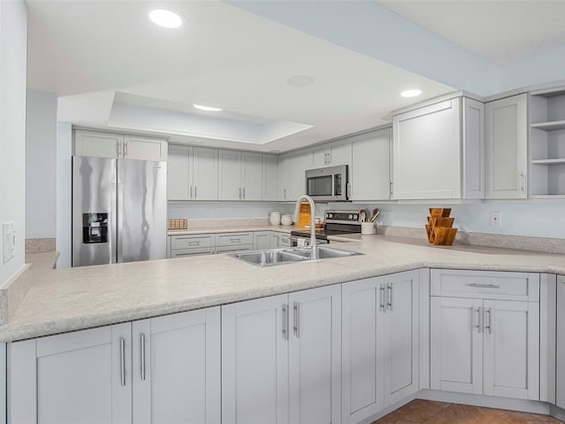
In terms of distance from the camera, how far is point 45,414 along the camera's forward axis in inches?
41.4

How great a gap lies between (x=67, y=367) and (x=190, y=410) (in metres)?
0.47

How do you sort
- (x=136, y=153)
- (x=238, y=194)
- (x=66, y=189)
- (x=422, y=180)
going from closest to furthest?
(x=422, y=180), (x=66, y=189), (x=136, y=153), (x=238, y=194)

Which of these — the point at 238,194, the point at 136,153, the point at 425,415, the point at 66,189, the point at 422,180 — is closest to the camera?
the point at 425,415

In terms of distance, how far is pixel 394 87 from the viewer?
2.22m

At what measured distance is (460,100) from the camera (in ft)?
7.55

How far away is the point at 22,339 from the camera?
102cm

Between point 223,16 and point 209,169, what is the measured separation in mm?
3118

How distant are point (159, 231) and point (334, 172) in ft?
6.76

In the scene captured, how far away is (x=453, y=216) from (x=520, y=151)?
848mm

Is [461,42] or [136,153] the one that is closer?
[461,42]

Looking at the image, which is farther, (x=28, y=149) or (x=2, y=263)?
(x=28, y=149)

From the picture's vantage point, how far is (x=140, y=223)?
343 centimetres

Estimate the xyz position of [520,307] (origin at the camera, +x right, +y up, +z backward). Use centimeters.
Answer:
(138, -55, -185)

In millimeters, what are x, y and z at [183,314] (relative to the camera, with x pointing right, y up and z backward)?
(-376, -389, -1261)

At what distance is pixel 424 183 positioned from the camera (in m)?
2.56

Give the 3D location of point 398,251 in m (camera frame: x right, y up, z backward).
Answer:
(0.85, -0.29, -2.38)

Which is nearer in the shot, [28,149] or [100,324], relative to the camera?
[100,324]

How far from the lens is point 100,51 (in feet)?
5.72

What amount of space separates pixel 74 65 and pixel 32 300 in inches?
53.9

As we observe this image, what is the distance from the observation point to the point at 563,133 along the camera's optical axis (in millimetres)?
2186

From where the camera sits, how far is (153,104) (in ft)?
11.6

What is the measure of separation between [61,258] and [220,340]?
253 cm
